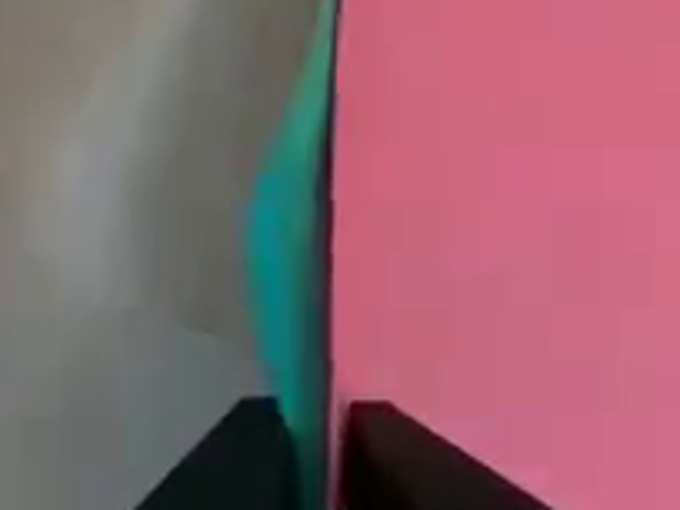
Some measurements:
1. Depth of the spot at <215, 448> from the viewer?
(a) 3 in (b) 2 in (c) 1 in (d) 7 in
a
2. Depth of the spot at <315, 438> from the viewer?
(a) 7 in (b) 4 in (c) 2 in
b
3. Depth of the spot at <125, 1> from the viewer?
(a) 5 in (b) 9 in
a
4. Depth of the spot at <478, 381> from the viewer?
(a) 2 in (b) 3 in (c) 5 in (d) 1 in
c
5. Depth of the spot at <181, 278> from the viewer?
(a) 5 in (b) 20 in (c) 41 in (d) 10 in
a
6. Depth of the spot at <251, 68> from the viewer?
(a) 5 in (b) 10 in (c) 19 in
a
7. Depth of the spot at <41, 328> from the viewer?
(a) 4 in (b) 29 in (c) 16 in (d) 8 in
a
